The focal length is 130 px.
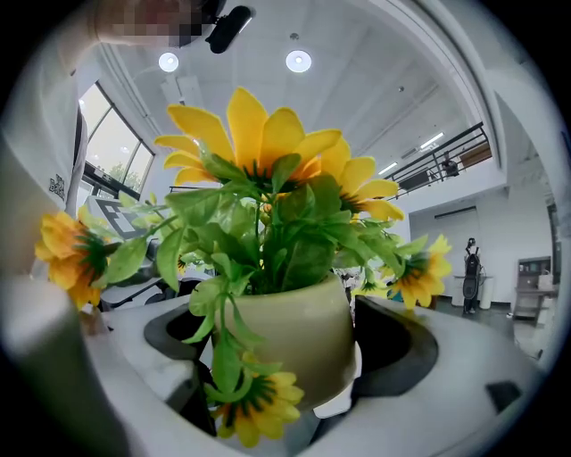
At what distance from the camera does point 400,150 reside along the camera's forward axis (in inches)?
157.53

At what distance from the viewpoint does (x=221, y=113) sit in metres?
3.24

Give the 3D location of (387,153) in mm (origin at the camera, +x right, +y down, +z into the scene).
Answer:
(4211, -3071, 4320)

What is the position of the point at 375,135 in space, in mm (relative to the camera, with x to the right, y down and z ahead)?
(3256, -3349, 3762)

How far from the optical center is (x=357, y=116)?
3247 mm

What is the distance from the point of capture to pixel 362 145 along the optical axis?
14.176 feet

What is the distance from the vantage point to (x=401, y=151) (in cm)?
402.7

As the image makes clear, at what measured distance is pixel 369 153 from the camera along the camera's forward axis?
4.61 m

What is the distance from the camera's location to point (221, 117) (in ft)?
11.03

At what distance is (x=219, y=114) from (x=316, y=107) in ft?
9.83

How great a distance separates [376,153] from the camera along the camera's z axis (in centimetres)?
448.7
